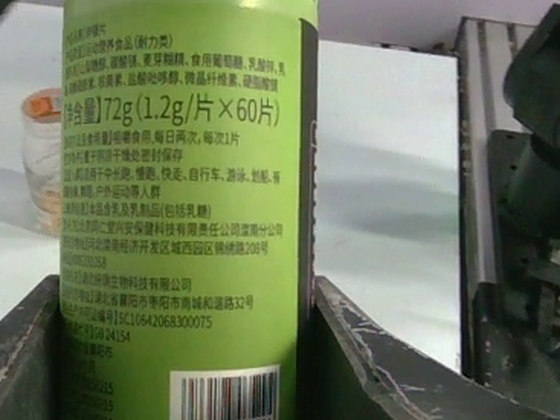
distance the spot at pixel (443, 171) and the spot at pixel (344, 391)
Give it in centimetres. -> approx. 45.2 cm
please estimate depth for the spot at pixel (344, 391)
Give it in centimetres. -> approx. 9.8 cm
Tell me the distance from the viewpoint to the spot at pixel (440, 300). Give it in centimetres. -> approx. 43.2 cm
The spot at pixel (209, 309) is how far from the spot at pixel (440, 300) (centimetres)? -> approx. 34.7 cm
Camera distance of the spot at pixel (209, 309) (centimetres)? -> approx. 10.6 cm
Distance, the spot at pixel (67, 153) to the spot at pixel (226, 344) (centimetres)? -> approx. 4.4 cm
Estimate the distance from the camera to the spot at pixel (67, 153). Give it in centimetres. -> approx. 11.4 cm
Please tell me whether the spot at pixel (226, 344) or the spot at pixel (377, 243) is farther from the camera. -> the spot at pixel (377, 243)
